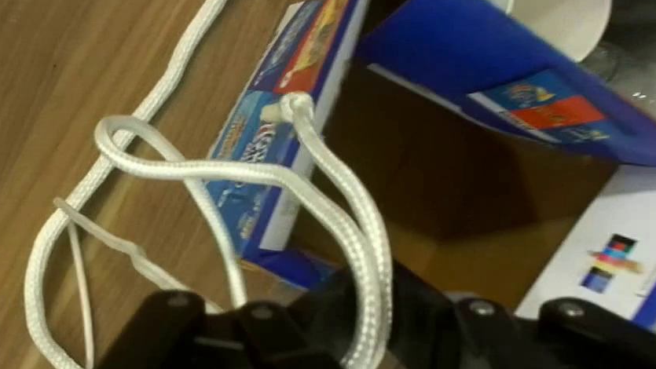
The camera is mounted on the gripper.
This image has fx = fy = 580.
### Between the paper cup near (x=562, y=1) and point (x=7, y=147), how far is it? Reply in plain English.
In the real scene, point (x=7, y=147) and the paper cup near (x=562, y=1) are separated by 44.9 cm, point to point.

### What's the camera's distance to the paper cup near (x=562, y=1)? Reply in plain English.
The distance between the camera and the paper cup near (x=562, y=1) comes out to 48.4 cm.

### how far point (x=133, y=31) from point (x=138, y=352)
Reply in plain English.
The distance of point (x=133, y=31) from point (x=138, y=352) is about 38.7 cm.

